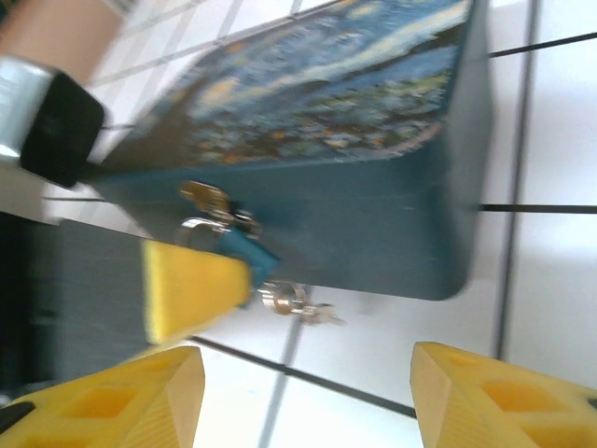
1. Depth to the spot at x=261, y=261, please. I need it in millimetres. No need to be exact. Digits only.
143
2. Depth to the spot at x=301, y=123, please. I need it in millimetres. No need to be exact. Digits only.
128
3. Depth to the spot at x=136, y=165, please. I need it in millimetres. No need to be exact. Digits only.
165
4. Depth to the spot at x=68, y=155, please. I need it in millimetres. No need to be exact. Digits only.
158
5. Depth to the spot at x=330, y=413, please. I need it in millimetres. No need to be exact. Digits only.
176
